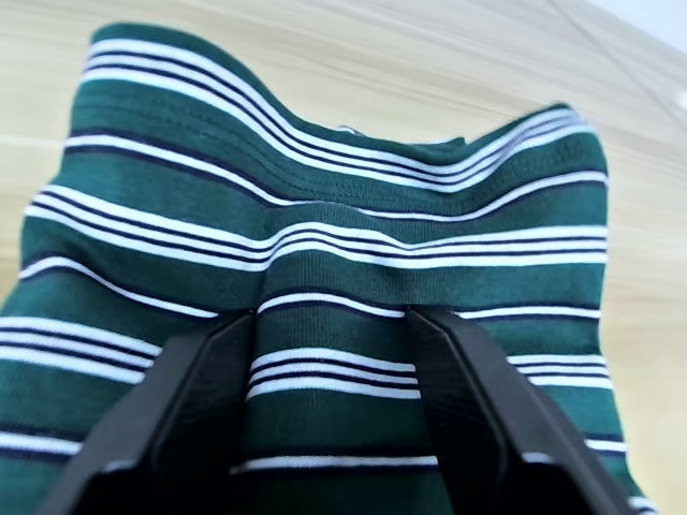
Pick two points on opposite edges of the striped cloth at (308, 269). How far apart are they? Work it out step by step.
Actual size ≈ 16.2 cm
Edge pixels: (22, 269), (602, 271)
Apparent size = sqrt((602 - 22)^2 + (271 - 269)^2) = 580 px
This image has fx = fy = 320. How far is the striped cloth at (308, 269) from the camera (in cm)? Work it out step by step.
Distance from the camera = focal length * actual size / apparent size = 320 * 16.2 / 580 = 8.9 cm
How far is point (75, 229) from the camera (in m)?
0.085
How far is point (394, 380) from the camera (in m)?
0.091
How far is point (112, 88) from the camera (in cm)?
8.8
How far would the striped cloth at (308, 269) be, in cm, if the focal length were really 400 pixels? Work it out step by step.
Distance from the camera = focal length * actual size / apparent size = 400 * 16.2 / 580 = 11.2 cm
